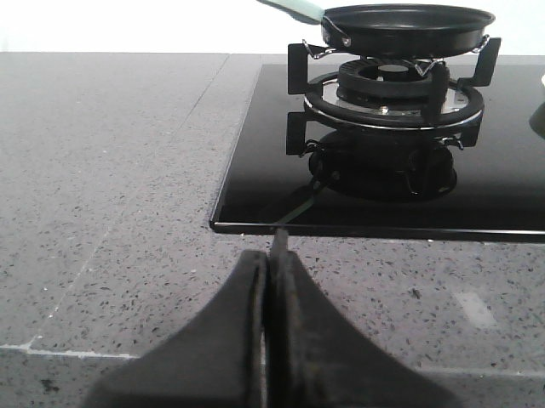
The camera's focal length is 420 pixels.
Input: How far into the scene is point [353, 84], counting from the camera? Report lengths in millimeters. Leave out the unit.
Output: 404
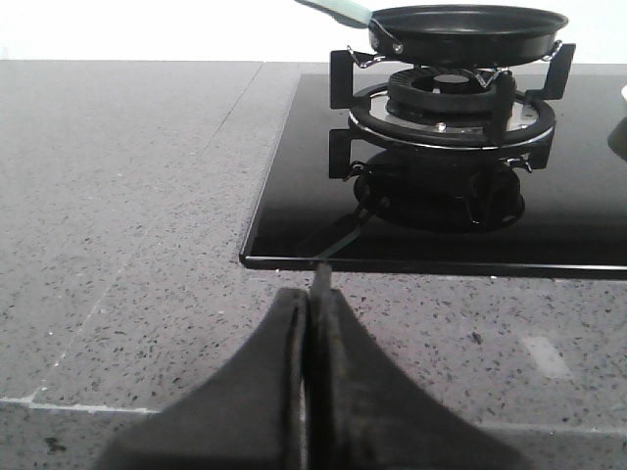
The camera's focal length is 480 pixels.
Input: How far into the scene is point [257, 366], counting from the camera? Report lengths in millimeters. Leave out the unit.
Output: 82
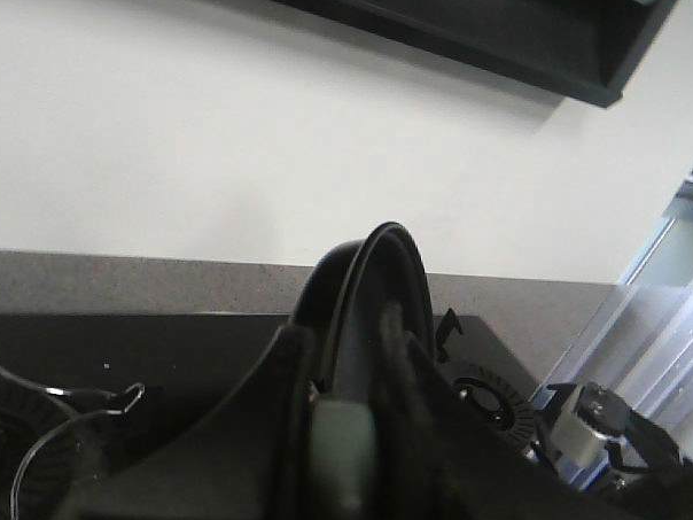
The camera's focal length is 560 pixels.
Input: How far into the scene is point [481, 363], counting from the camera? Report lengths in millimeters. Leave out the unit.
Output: 700
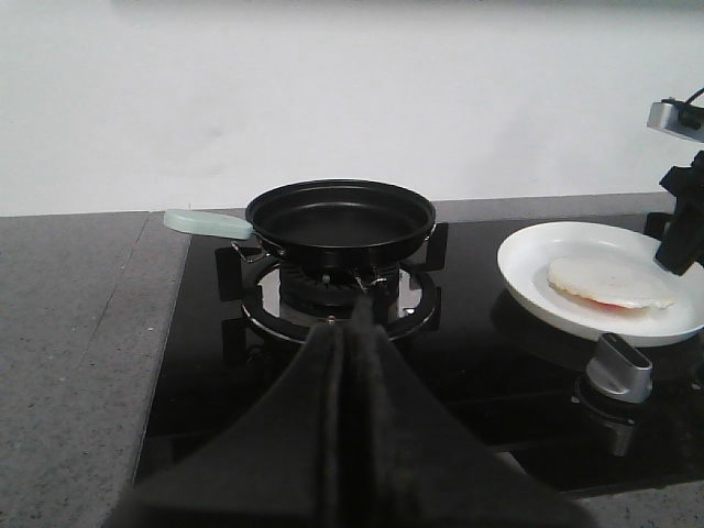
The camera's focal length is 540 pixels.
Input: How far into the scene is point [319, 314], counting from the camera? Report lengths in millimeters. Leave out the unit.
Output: 448
